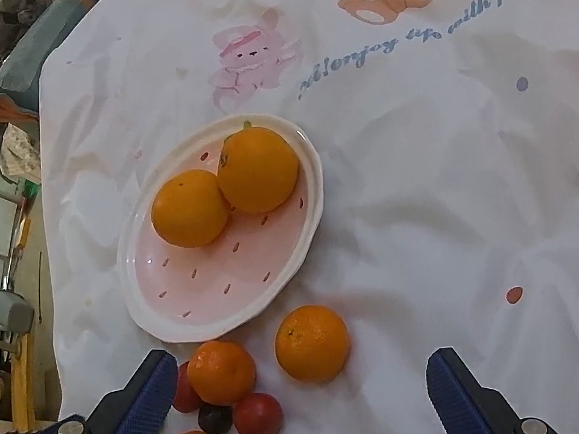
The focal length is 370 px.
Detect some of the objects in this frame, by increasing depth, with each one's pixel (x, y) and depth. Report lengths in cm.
- orange fruit: [312, 345]; 19.7 cm
- orange fruit: [221, 373]; 21.4 cm
- red round fruit: [186, 400]; 23.4 cm
- orange fruit: [257, 170]; 24.5 cm
- orange fruit: [190, 210]; 26.0 cm
- pink plate: [176, 295]; 29.0 cm

